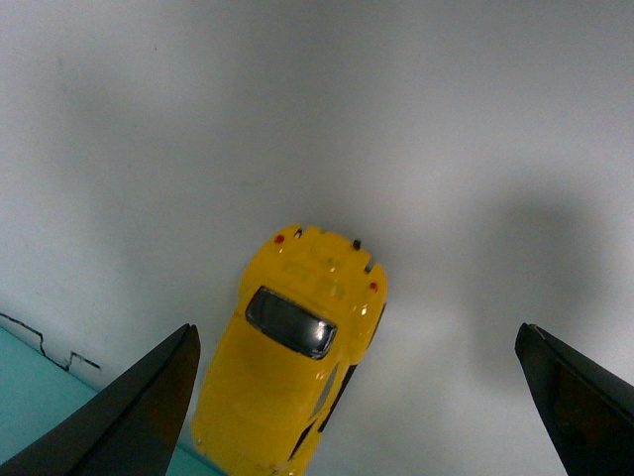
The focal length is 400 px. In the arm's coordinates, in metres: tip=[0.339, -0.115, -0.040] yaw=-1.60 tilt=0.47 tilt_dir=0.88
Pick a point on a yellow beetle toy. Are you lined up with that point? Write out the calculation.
Yellow beetle toy: pixel (292, 368)
Spot straight below the gripper: (354, 322)
Offset right in the picture ≈ -0.014 m
Offset up in the picture ≈ -0.012 m
Picture right, in the arm's axes = (cos(yaw), sin(yaw)) = (cos(-1.60), sin(-1.60)) = (-0.029, -1.000)
Picture up, in the arm's axes = (-sin(yaw), cos(yaw)) = (1.000, -0.029)
Move = offset right × picture right + offset up × picture up = -0.014 × (-0.029, -1.000) + (-0.012) × (1.000, -0.029) = (-0.012, 0.014) m
Target = tip + move = (0.339, -0.115) + (-0.012, 0.014) = (0.327, -0.101) m
Length of the move = √((-0.012)² + 0.014²) = 0.018 m
Lined up (within 0.02 m)? 0.018 < 0.02, so yes
